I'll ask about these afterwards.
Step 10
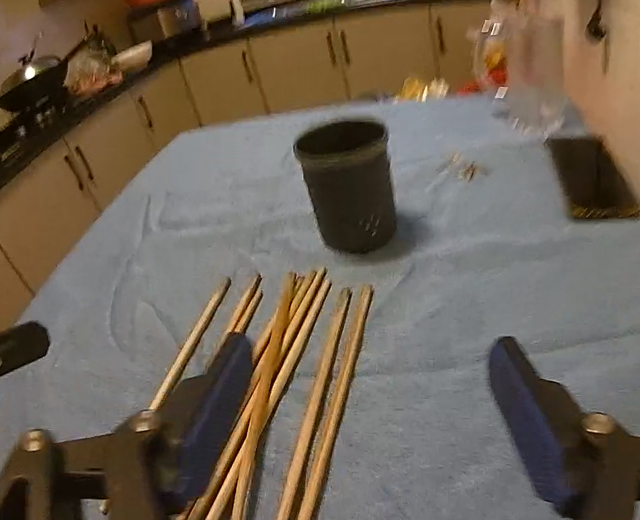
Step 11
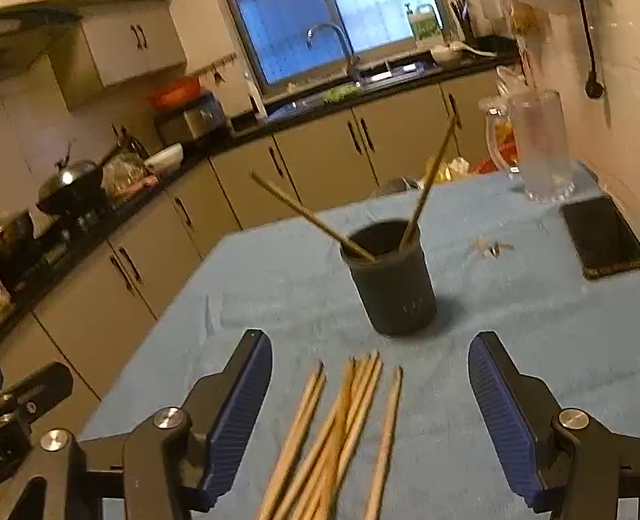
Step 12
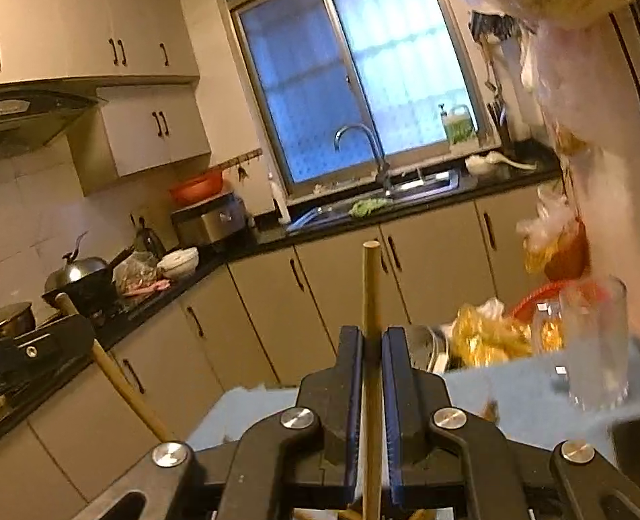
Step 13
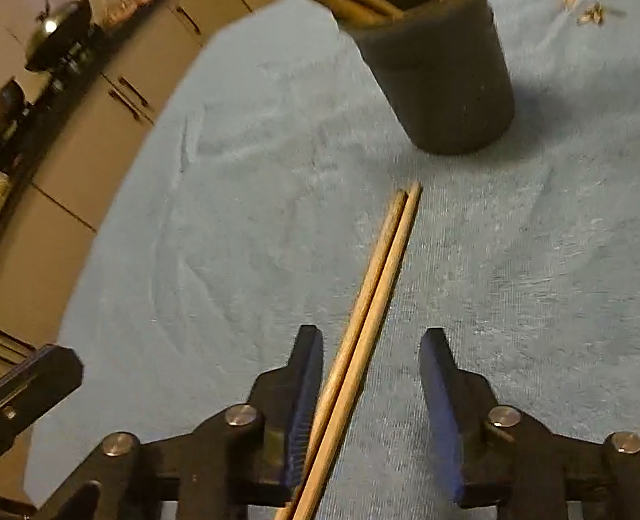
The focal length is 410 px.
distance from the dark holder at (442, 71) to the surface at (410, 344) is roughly 13.2 cm
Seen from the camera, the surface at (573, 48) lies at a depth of 21.5 cm.
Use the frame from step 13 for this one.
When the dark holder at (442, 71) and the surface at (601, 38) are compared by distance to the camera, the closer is the dark holder at (442, 71).
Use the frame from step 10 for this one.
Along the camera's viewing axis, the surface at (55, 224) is 106.1 cm out.
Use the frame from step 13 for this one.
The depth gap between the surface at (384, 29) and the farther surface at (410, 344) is 2.9 cm.
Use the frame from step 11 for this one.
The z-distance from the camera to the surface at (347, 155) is 166.8 cm.
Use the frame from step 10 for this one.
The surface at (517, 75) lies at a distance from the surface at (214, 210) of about 41.3 cm.
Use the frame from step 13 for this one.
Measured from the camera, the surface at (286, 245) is 26.5 cm away.
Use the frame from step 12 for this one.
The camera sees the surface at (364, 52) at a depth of 195.6 cm.
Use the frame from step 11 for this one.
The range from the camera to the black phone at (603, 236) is 39.5 cm.
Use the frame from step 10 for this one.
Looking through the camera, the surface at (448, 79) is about 140.6 cm away.
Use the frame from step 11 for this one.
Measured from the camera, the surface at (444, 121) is 148.9 cm away.
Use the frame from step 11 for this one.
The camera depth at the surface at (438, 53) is 143.2 cm.
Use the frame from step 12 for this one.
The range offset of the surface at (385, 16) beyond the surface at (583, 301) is 147.4 cm.
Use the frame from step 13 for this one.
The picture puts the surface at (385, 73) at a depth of 19.0 cm.
